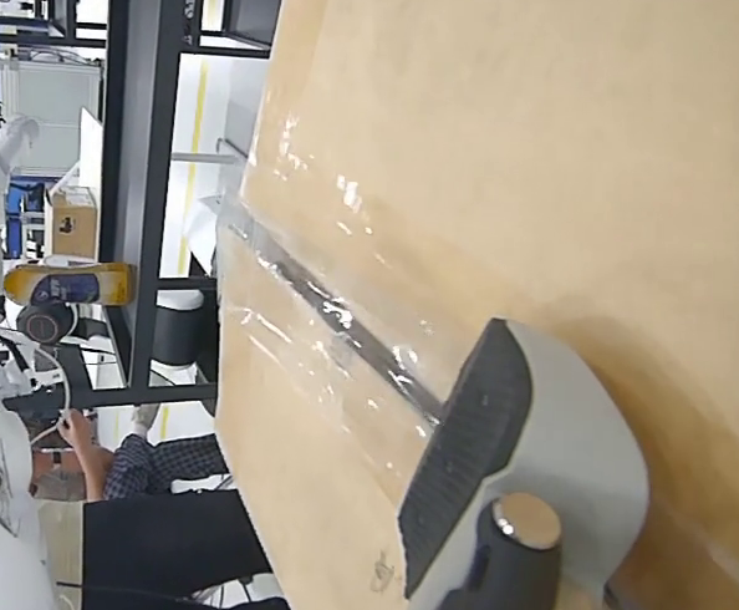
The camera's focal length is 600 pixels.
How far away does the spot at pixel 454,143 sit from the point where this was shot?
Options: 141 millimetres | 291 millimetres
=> 141 millimetres
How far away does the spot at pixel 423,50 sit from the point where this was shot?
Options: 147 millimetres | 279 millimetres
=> 147 millimetres
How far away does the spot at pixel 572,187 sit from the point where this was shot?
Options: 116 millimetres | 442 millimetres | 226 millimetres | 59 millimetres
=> 116 millimetres
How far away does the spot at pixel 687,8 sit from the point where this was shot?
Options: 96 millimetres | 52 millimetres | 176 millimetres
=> 96 millimetres
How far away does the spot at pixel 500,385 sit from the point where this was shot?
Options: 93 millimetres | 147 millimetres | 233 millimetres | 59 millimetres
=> 93 millimetres
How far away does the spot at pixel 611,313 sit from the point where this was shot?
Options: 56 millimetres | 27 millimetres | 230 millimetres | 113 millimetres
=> 113 millimetres
